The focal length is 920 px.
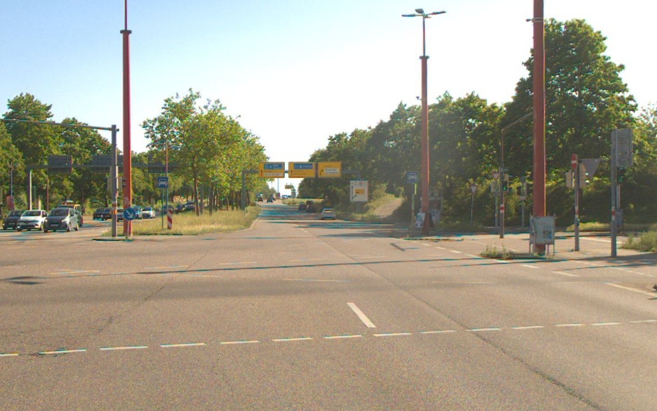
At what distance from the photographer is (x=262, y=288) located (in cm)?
1778

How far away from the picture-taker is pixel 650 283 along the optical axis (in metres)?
19.9

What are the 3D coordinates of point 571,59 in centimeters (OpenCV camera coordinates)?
(1704, -974, 6633)

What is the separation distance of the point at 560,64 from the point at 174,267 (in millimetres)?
48523

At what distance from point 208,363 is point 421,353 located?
240 cm

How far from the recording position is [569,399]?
309 inches

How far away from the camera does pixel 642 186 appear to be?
69373mm

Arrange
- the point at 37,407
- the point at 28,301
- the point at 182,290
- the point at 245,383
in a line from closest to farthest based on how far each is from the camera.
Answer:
the point at 37,407
the point at 245,383
the point at 28,301
the point at 182,290

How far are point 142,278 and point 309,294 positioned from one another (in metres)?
4.73

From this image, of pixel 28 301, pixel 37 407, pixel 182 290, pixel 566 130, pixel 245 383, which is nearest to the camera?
pixel 37 407

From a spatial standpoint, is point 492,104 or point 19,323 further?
point 492,104

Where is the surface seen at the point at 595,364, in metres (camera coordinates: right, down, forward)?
(2.74, 1.56, 9.69)

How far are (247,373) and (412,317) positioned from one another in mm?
5067

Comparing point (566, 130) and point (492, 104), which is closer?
point (566, 130)

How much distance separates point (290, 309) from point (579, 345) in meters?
4.77

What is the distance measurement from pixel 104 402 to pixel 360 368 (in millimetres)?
2763

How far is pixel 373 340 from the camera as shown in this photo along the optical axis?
1114 cm

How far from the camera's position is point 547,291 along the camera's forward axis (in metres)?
17.9

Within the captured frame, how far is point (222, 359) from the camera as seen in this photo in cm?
974

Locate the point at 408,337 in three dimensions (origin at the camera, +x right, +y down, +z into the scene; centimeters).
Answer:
(98, 156, 1154)

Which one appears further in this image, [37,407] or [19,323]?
[19,323]

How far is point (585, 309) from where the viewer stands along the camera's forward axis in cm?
1497

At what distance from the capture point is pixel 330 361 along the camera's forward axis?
9647 millimetres
